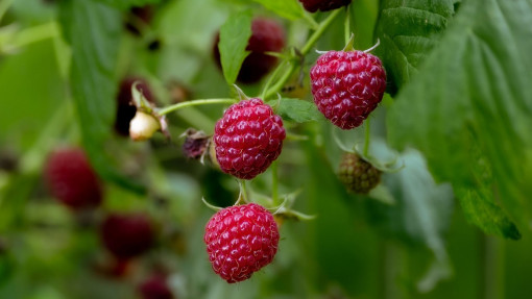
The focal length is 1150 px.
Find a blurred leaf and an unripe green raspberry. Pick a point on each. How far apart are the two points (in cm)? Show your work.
Blurred leaf: at (417, 213), depth: about 41.9 cm
Unripe green raspberry: at (358, 174), depth: about 30.1 cm
Gap across the image: about 3.5 cm
Depth gap = 41.9 - 30.1 = 11.8 cm
Distance = sqrt(gap across the image^2 + depth gap^2) = sqrt(3.5^2 + 11.8^2) = 12.3 cm
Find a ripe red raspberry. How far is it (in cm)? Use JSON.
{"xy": [248, 139], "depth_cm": 26.5}
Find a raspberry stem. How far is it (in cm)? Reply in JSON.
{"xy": [303, 52], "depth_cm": 29.8}
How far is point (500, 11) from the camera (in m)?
0.243
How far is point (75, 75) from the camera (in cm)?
35.9
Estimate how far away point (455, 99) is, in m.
0.236
